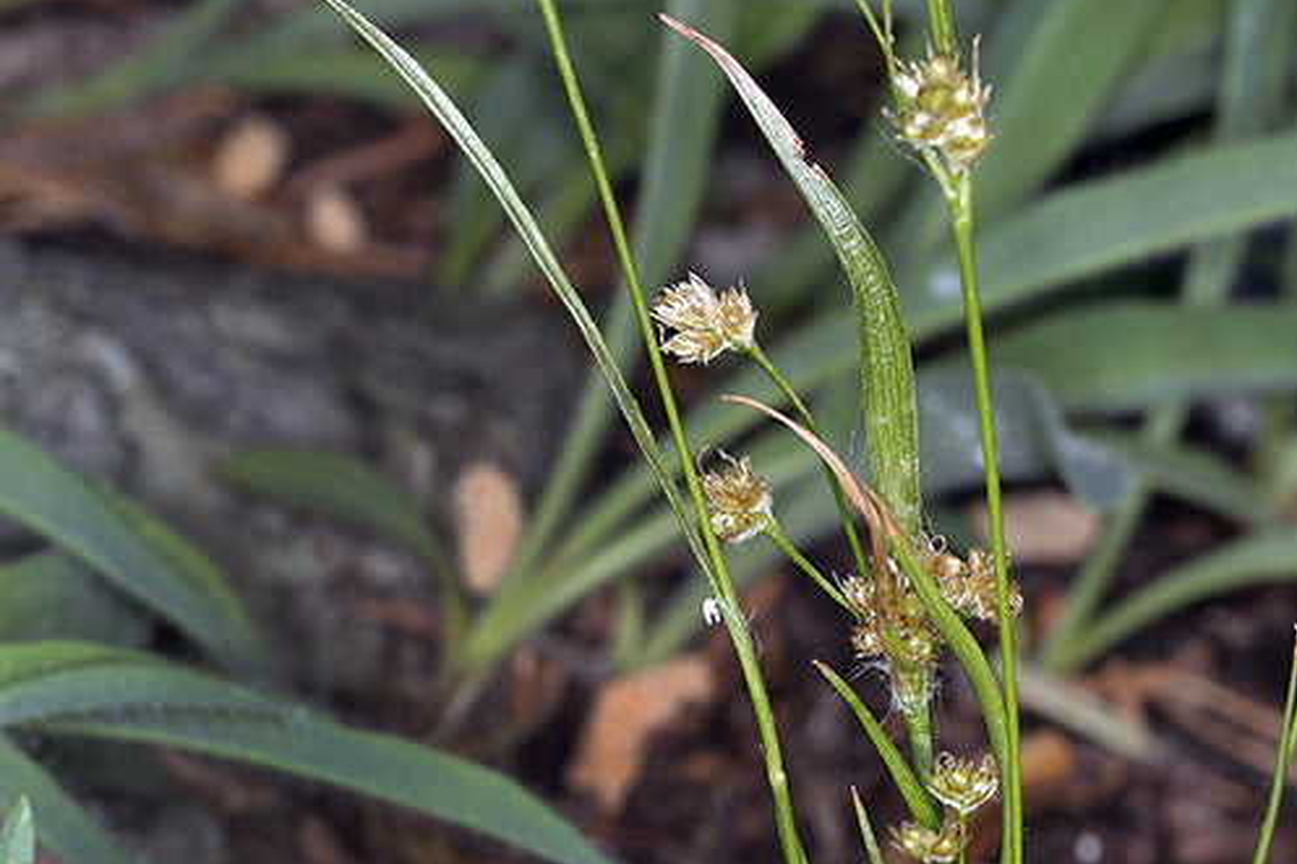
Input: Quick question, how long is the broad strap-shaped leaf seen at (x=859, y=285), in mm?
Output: 57 millimetres
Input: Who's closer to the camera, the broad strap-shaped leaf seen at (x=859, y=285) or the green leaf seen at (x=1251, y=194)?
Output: the broad strap-shaped leaf
